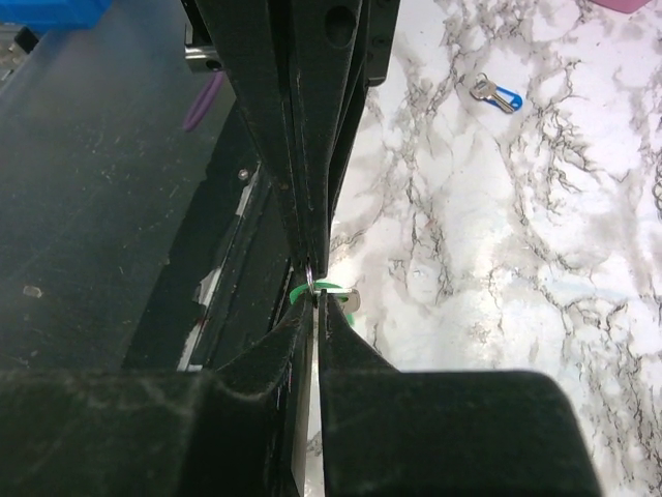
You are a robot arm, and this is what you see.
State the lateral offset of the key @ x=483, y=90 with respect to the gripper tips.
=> Right by 16.8cm
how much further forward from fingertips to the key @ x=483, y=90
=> 32.5cm
